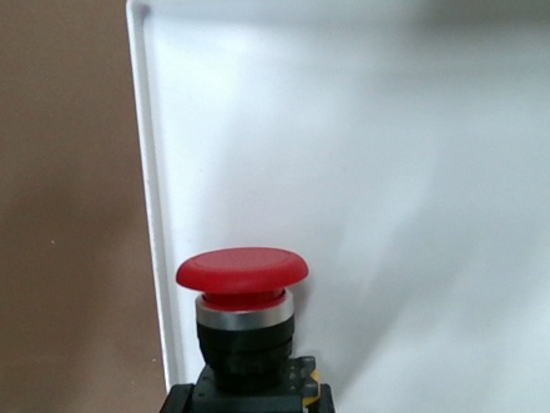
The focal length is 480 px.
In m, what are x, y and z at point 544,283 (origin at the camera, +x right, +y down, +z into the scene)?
(0.105, 0.030, 0.184)

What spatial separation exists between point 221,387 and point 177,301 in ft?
0.226

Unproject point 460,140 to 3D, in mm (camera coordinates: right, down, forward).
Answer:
(69, -24, 180)

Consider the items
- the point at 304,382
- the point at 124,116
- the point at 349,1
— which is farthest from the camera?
the point at 124,116

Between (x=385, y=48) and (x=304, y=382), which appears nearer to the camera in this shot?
(x=304, y=382)

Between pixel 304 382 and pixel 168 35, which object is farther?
pixel 168 35

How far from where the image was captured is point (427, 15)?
17.5 centimetres

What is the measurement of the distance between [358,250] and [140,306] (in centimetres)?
11.3

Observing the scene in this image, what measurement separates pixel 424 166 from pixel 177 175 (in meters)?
0.096

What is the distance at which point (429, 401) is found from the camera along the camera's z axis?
197mm

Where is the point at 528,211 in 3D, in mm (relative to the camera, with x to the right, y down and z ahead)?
(96, 2, 181)

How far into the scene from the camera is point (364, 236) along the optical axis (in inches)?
7.42

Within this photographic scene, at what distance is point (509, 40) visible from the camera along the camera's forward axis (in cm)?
17.3

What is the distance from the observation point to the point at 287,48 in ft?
0.598

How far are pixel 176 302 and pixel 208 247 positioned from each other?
3.1 cm

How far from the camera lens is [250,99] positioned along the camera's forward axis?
0.186 m

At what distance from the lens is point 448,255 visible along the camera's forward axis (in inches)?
7.33

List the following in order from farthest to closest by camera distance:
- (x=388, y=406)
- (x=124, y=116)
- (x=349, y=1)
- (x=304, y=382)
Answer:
(x=124, y=116) → (x=388, y=406) → (x=349, y=1) → (x=304, y=382)

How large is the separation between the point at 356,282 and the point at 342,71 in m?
0.081

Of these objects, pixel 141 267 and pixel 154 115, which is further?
pixel 141 267

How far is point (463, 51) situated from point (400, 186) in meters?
0.053

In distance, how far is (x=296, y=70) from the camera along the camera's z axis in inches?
7.19

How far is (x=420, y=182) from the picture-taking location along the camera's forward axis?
0.601 ft
